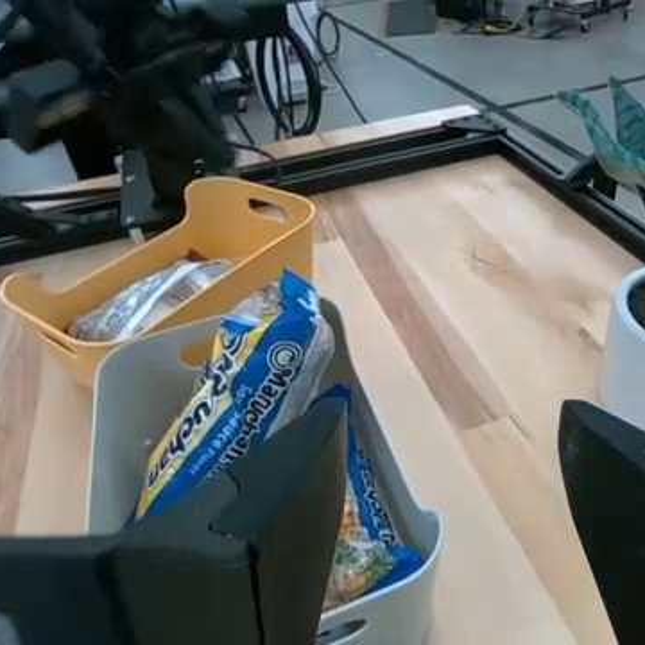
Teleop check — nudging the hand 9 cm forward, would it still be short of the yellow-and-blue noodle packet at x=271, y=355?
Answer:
Yes
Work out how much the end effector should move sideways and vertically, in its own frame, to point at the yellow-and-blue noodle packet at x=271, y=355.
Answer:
Shift 6.6 cm to the left and 4.7 cm down.
